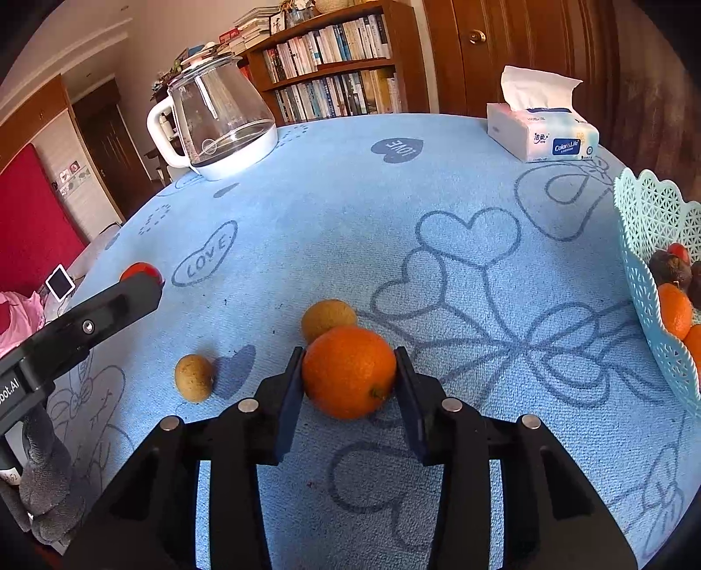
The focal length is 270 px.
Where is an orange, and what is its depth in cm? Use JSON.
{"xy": [349, 367], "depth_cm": 9.5}
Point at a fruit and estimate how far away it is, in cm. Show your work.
Location: (329, 313)
Opposite edges: (301, 328), (350, 307)
Size in pixels = √((350 − 301)² + (328 − 307)²) = 53 px
Physical size ≈ 2.7 cm
Depth = focal length × physical size ÷ size in pixels = 270 × 2.7 ÷ 53 = 13.8 cm
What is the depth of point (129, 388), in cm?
14.4
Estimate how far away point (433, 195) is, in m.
0.20
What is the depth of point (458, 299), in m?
0.14
